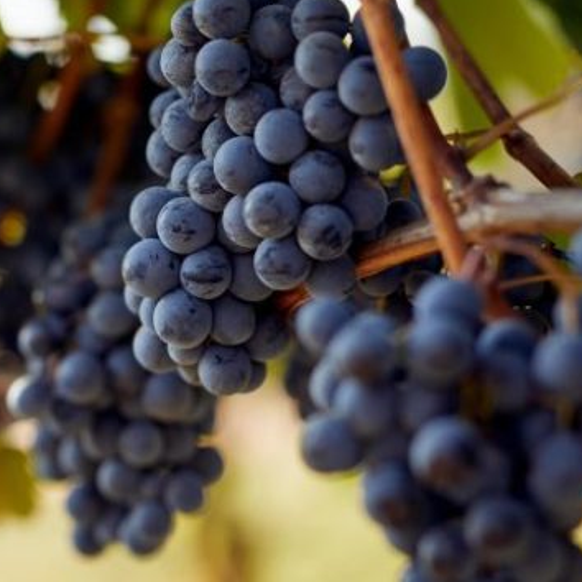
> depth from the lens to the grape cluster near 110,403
About 518 mm
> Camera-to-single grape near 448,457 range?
About 358 mm
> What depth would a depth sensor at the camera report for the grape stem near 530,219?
About 371 mm
